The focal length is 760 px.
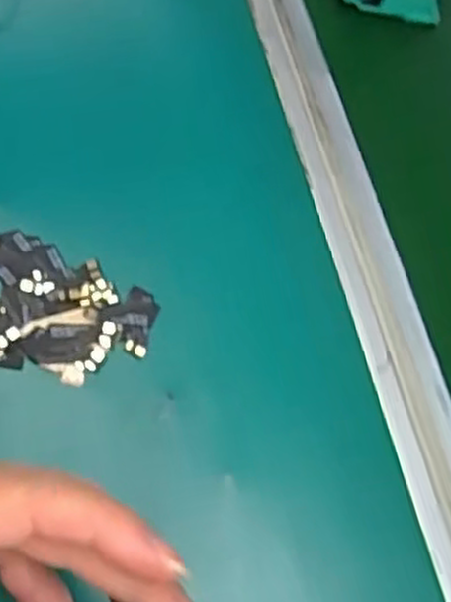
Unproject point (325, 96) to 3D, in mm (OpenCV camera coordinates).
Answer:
(61, -128, 469)

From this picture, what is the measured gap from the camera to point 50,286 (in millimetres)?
385

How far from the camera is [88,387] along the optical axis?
372mm

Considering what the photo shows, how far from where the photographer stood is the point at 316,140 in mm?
458

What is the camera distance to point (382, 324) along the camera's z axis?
1.385 feet

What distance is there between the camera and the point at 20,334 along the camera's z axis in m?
0.372

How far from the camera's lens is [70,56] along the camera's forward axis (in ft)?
1.708

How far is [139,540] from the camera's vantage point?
0.224 meters

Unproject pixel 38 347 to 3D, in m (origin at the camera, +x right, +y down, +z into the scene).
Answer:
(-0.093, 0.021, 0.373)

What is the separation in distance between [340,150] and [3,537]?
0.313 metres

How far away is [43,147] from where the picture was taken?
1.754 ft

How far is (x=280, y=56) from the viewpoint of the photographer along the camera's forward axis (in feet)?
1.552

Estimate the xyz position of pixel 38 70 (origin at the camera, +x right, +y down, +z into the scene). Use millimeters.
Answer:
(-133, -163, 510)

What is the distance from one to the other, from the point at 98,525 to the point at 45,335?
16.6 cm
